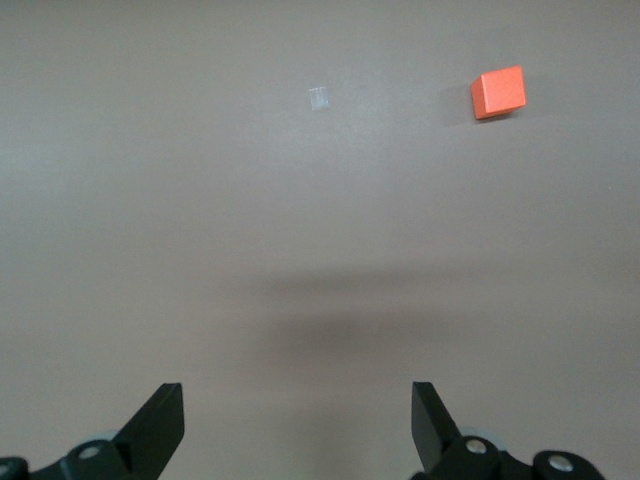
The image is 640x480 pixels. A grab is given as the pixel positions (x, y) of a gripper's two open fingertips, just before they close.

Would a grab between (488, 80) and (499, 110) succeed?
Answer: No

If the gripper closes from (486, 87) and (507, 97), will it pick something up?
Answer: No

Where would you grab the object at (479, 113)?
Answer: [[487, 68], [501, 121]]

